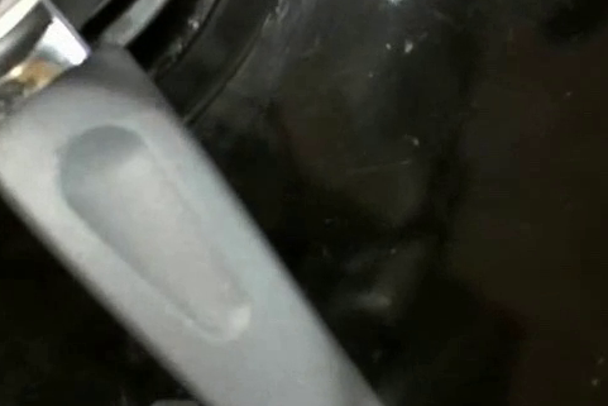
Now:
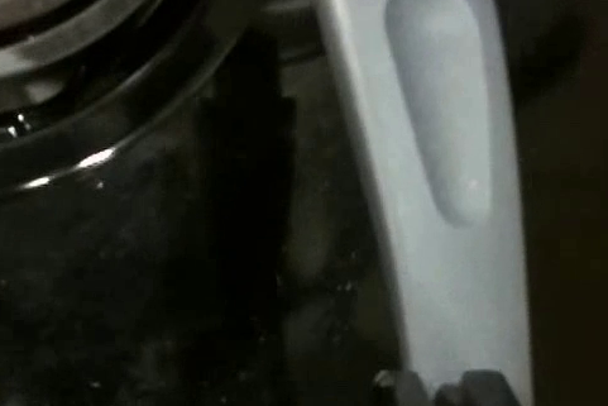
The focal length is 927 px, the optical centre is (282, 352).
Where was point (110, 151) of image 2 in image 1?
hidden
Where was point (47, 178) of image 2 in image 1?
hidden
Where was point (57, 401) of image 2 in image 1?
[131, 384]
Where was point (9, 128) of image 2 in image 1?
hidden
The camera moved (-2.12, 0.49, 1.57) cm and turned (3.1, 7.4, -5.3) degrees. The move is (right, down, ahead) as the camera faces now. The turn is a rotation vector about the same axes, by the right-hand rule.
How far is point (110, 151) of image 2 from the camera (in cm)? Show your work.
In image 1: hidden, so can't triangulate
Depth by eye ≈ 26.0 cm
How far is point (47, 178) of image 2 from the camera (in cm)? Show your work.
In image 1: hidden, so can't triangulate
Depth by eye ≈ 25.6 cm
